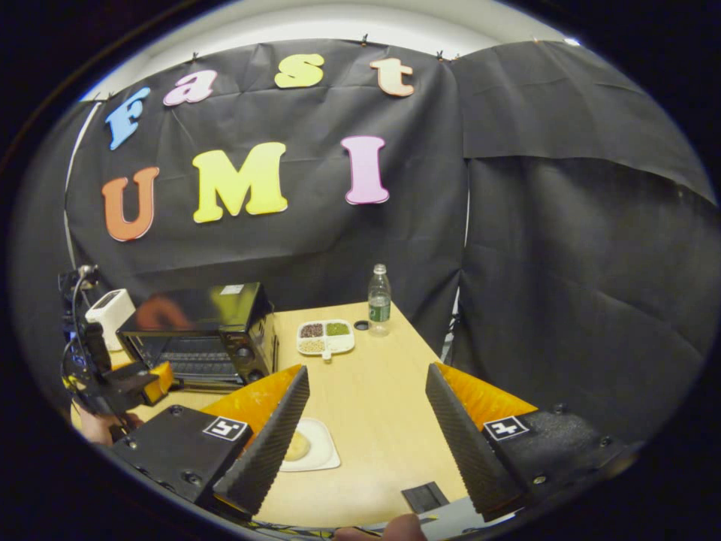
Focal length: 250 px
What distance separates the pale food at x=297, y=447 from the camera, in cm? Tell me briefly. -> 28.4 centimeters from the camera.
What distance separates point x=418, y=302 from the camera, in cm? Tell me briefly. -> 102.5 centimeters from the camera.
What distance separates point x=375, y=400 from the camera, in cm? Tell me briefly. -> 41.9 centimeters from the camera.
